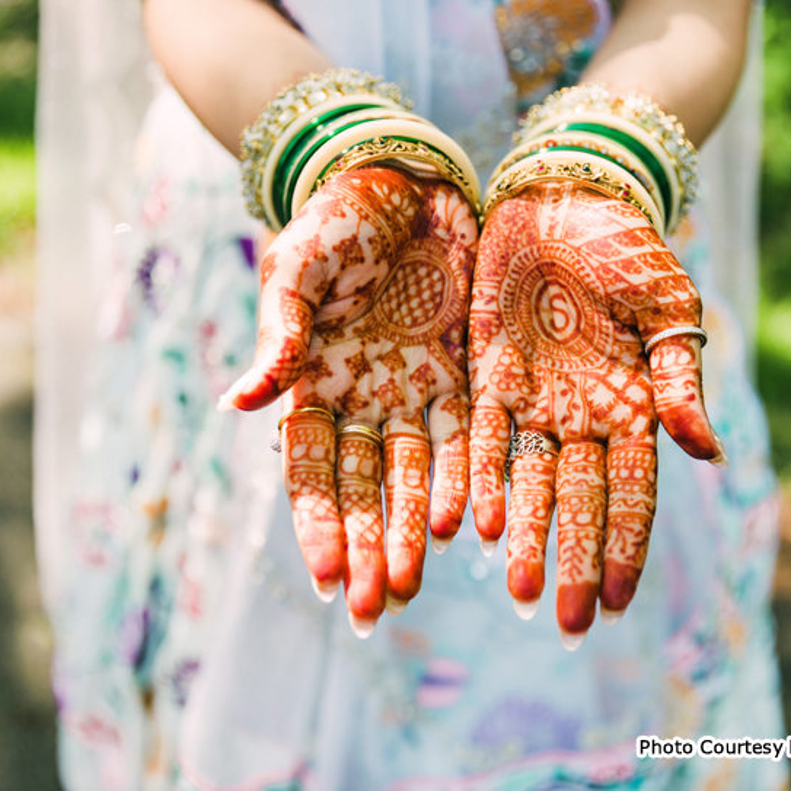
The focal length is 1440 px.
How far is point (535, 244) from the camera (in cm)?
57.9
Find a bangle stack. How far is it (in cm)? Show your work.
Pixel: (340, 142)
Endpoints: (241, 153), (450, 139)
Span in pixels = sqrt((450 - 241)^2 + (153 - 139)^2) = 209 px
True span ≈ 8.4 cm
Distance = focal length * true span / span in pixels = 1440 * 8.4 / 209 = 57.9 cm
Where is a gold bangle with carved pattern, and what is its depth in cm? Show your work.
Pixel: (570, 174)
Endpoints: (500, 175), (647, 193)
Span in pixels = sqrt((647 - 500)^2 + (193 - 175)^2) = 148 px
True span ≈ 5.9 cm
Distance = focal length * true span / span in pixels = 1440 * 5.9 / 148 = 57.4 cm
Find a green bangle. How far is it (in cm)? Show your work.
Pixel: (592, 153)
Endpoints: (516, 158), (656, 187)
Span in pixels = sqrt((656 - 516)^2 + (187 - 158)^2) = 143 px
True span ≈ 5.8 cm
Distance = focal length * true span / span in pixels = 1440 * 5.8 / 143 = 58.4 cm
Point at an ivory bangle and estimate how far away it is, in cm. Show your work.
Pixel: (382, 131)
Endpoints: (306, 163), (459, 146)
Span in pixels = sqrt((459 - 306)^2 + (163 - 146)^2) = 154 px
True span ≈ 6.1 cm
Distance = focal length * true span / span in pixels = 1440 * 6.1 / 154 = 57.0 cm
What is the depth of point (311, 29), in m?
0.616
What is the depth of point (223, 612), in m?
0.638
